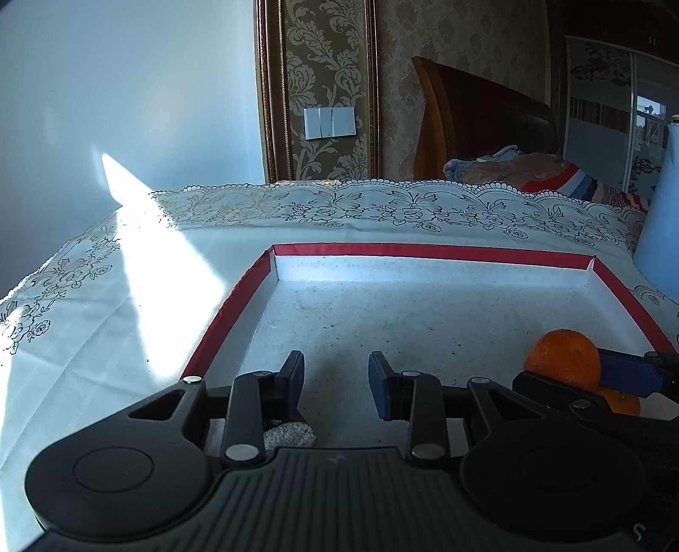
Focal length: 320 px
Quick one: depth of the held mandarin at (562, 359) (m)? 0.11 meters
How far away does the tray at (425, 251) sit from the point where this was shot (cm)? 25 centimeters
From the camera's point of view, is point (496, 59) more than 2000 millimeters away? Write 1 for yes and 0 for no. 0
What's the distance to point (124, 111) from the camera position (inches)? 21 inches
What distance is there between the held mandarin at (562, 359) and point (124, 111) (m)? 0.85 meters
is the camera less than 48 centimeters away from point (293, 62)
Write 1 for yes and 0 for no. 0
